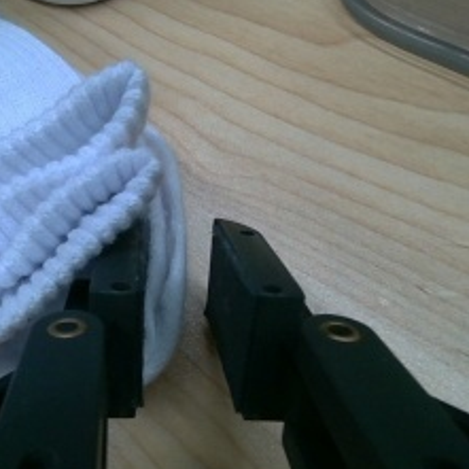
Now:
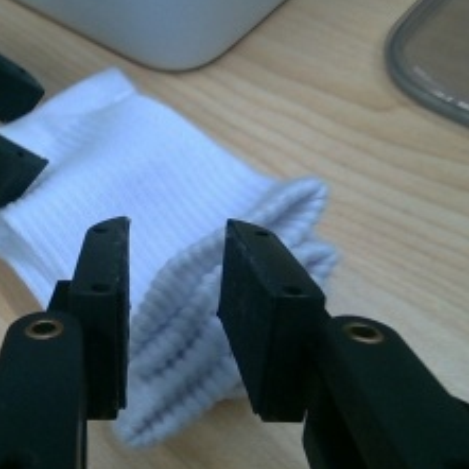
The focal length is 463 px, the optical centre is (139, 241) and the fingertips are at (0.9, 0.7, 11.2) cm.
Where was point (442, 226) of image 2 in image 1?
[398, 191]
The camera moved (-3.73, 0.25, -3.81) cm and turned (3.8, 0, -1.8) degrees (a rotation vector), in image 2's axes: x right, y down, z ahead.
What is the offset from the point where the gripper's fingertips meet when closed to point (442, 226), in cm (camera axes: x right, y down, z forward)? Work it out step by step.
Match in image 1: (398, 191)
Lens distortion: small
Without the rotation = (398, 191) rotated by (-3.8, 0, 1.8) degrees = (398, 230)
Disparity in x = 398 − 442 = -44 px
Pixels from centre = 398 − 139 = 259 px
Depth = (focal length × move right − pixels from centre × move ahead) / disparity = (463 × (-3.73) − 259 × (-3.81)) / (-44) = (-1726.99 − (-986.79)) / (-44) = -740.2 / (-44) = 16.8 cm
Right of the camera = (x − centre x) × depth / focal length = (442 − 139) × 16.8 / 463 = 11.0 cm
Down from the camera = (y − centre y) × depth / focal length = (226 − 241) × 16.8 / 463 = -0.5 cm
From the fingertips = (right, down, depth) − fingertips = (11.0, -0.5, 16.8) − (0.9, 0.7, 11.2) = (10.1, -1.2, 5.6) cm
If I closed now, would that point be between the fingertips? no
